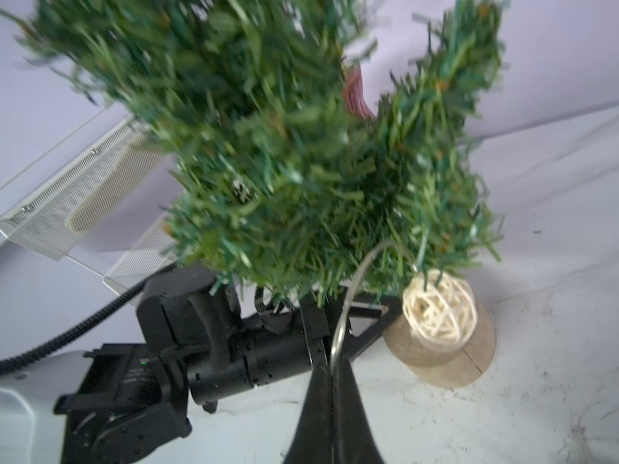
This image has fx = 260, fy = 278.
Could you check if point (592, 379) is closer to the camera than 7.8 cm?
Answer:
No.
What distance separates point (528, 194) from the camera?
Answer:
Approximately 30.0 cm.
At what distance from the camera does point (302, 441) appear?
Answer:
Approximately 6.2 cm.
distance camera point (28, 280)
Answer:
Approximately 50.0 cm.
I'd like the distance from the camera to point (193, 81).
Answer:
Approximately 9.2 cm.
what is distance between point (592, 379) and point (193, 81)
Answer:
Approximately 30.6 cm.
